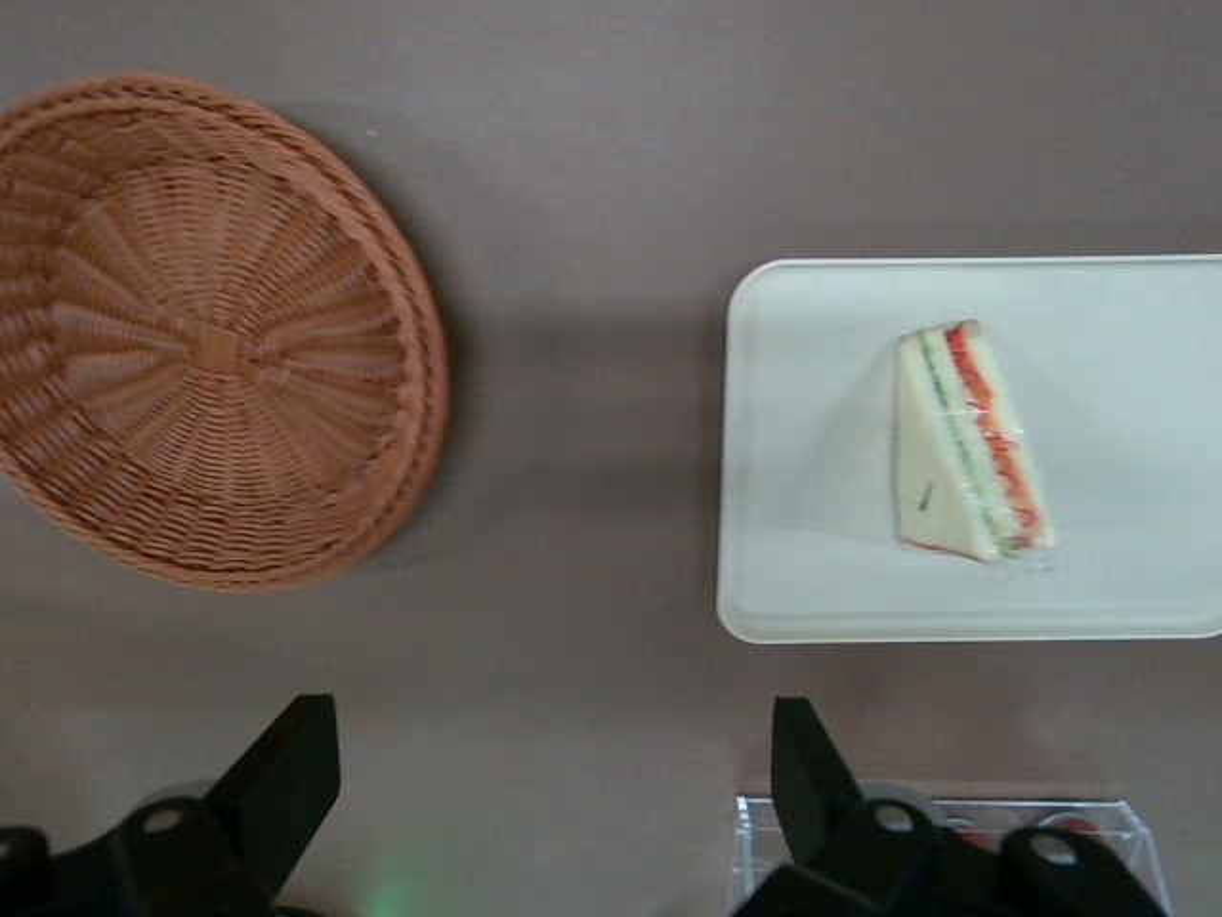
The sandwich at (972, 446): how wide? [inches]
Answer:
3.3 inches wide.
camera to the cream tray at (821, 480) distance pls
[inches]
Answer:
Roughly 19.4 inches.
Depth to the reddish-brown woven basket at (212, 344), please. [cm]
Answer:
It's roughly 45.5 centimeters from the lens.
